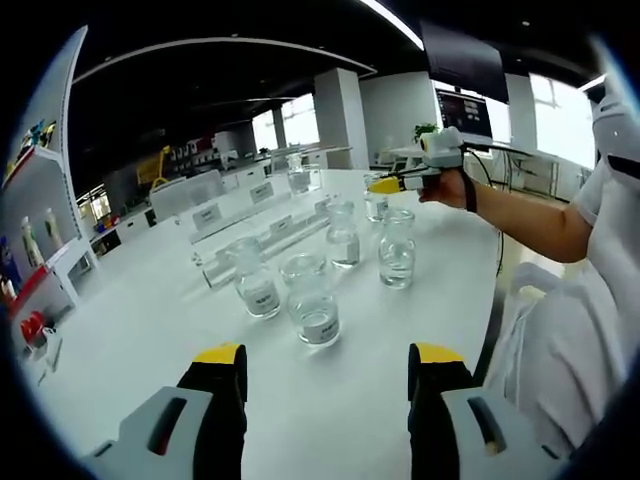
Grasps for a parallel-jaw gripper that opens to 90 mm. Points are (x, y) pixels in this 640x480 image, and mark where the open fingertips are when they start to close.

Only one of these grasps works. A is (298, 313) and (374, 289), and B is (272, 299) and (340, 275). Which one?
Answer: B

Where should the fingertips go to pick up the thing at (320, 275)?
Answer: [[273, 303], [344, 281]]

